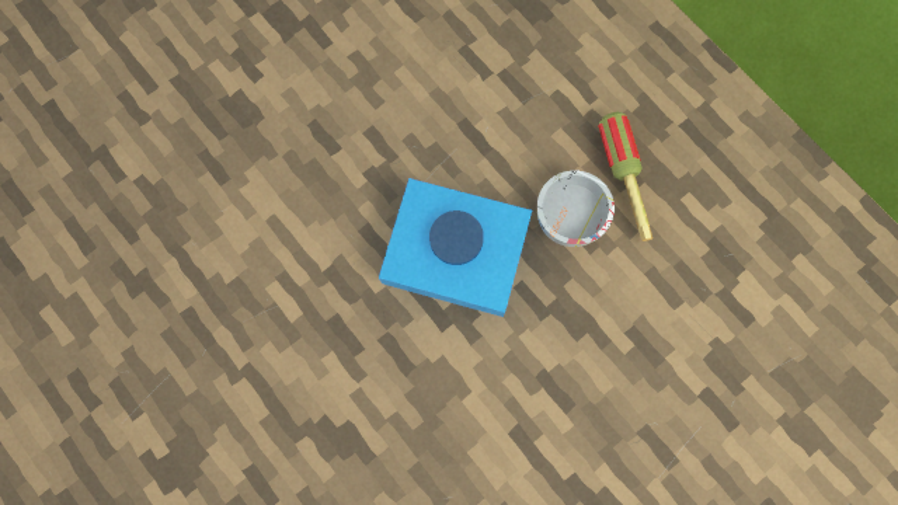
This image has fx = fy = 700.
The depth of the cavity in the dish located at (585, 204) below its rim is 0.016 meters.
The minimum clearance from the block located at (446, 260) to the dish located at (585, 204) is 0.004 meters.
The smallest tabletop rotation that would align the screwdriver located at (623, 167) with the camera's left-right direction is 78 deg.
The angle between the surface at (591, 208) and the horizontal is 1 deg.
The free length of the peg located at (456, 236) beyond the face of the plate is 0.007 meters.
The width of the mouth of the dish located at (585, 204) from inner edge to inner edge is 0.047 meters.
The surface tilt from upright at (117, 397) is 90 deg.
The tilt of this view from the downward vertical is 13 deg.
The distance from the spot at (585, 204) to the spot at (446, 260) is 0.115 meters.
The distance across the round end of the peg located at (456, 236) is 0.038 meters.
